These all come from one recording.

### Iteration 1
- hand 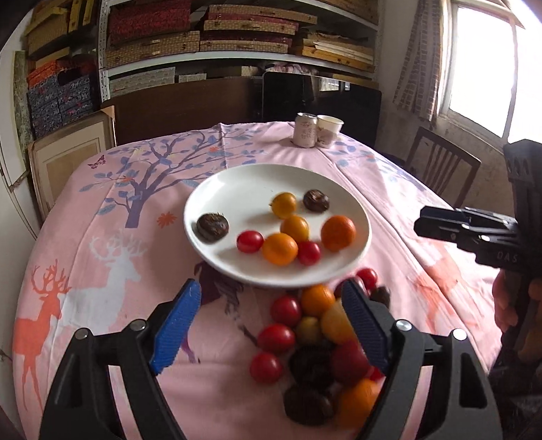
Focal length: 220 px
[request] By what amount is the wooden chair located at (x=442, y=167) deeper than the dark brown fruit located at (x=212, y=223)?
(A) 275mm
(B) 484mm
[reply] (B)

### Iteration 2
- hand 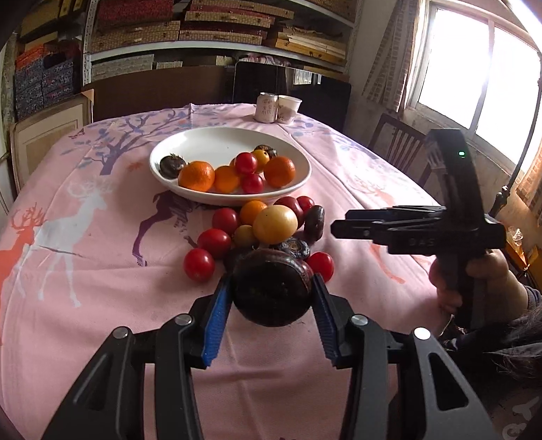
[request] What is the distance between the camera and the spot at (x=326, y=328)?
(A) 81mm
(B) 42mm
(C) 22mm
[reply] (A)
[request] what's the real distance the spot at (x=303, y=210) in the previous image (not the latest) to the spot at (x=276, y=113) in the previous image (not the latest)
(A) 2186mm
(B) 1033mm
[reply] (B)

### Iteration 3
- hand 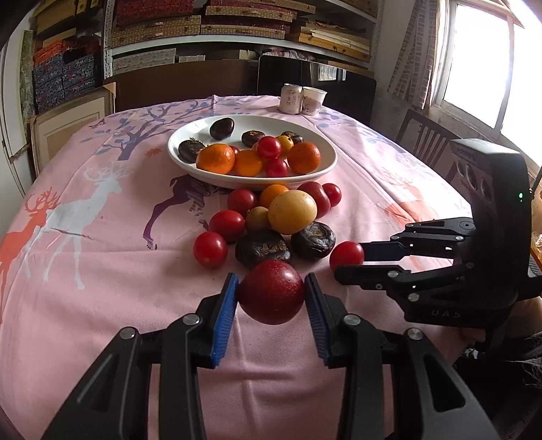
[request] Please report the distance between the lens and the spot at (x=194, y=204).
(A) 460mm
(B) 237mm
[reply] (B)
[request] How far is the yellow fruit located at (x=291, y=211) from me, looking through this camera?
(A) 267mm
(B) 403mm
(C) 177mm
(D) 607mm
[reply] (C)
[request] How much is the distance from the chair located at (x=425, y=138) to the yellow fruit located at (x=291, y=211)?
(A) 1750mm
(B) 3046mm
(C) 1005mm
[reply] (C)

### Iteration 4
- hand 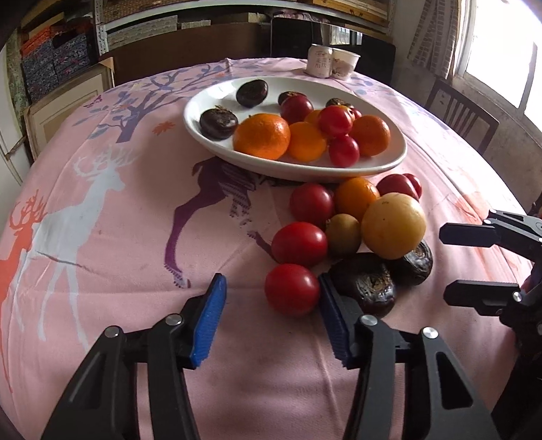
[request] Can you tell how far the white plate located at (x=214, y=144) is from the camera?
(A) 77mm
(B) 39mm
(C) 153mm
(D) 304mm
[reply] (C)
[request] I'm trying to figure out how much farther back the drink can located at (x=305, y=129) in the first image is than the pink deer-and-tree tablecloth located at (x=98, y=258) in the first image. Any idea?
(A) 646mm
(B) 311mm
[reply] (B)
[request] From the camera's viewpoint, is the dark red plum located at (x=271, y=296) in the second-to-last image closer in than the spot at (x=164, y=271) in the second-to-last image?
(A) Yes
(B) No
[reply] (A)
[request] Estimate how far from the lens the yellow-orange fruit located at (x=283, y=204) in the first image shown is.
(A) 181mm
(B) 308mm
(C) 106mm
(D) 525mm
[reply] (B)
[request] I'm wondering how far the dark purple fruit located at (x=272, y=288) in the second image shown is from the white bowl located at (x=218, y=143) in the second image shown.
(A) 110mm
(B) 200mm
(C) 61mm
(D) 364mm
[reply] (D)
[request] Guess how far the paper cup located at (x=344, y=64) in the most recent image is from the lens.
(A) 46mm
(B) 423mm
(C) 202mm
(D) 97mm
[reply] (B)
